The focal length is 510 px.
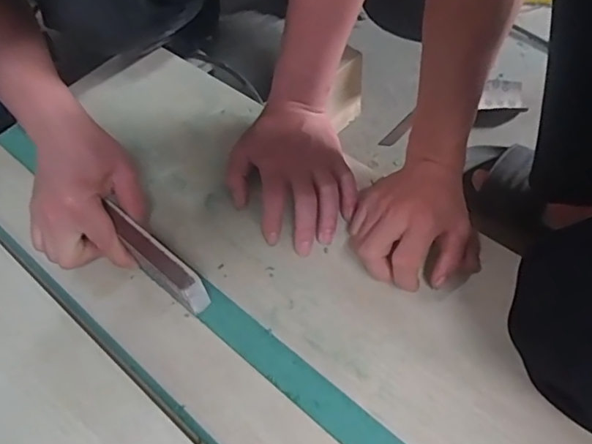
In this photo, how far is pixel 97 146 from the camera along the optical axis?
0.44 metres

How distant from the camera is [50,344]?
15.71 inches

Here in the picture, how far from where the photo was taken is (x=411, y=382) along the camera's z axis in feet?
1.31

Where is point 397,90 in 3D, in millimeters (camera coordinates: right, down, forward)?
(160, -206, 808)

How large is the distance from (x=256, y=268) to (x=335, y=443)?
6.46 inches

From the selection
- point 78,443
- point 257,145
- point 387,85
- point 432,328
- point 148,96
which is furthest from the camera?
point 387,85

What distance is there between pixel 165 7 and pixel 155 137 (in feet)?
0.44

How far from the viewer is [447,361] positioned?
406 millimetres

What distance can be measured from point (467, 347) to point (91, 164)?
13.55 inches

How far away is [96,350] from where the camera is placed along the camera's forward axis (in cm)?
39.2

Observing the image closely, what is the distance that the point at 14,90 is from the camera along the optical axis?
450 millimetres

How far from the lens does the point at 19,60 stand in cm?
46.2

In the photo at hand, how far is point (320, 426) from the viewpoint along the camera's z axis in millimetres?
390

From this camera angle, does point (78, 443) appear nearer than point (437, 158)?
Yes

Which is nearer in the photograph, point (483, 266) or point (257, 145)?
point (483, 266)

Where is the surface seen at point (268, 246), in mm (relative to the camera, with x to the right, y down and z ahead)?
(-26, 23, 479)

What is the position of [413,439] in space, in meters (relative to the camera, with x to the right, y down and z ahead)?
(0.087, 0.160, 0.378)

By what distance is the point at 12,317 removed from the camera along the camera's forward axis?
41.5cm

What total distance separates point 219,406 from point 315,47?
1.079 ft

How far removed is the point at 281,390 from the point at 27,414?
7.42 inches

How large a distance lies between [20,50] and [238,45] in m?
0.45

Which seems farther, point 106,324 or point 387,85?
point 387,85

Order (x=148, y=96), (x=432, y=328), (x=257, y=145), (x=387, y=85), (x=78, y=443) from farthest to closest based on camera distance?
(x=387, y=85), (x=148, y=96), (x=257, y=145), (x=432, y=328), (x=78, y=443)
